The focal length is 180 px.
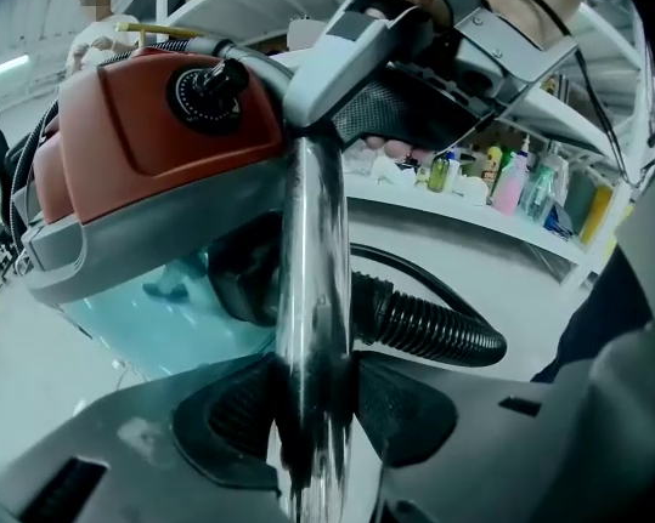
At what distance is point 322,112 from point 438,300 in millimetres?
498

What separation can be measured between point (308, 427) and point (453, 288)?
22.89 inches

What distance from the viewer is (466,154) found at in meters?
0.721

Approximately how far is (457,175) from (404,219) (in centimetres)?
27.6

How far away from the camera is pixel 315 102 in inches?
2.99

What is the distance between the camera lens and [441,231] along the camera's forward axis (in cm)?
71.0

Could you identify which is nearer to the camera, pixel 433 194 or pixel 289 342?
pixel 289 342

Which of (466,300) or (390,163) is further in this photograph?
(390,163)

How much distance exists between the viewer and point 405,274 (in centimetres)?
51.4

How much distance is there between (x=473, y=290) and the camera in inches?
19.48

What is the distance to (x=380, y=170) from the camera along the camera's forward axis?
60.6 cm

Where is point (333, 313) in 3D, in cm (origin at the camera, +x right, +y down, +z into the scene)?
(0.3, 2.5, 8.7)

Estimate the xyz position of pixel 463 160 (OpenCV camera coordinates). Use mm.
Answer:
(551, -399, 601)

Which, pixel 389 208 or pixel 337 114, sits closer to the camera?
pixel 337 114

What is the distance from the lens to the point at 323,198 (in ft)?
0.322

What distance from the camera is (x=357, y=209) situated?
2.658ft

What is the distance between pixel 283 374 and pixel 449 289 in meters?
0.470
